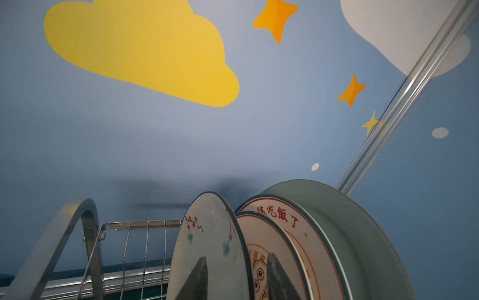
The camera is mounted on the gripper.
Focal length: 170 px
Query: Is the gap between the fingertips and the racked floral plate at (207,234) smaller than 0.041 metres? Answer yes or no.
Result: No
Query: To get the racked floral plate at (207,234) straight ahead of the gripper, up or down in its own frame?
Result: Down
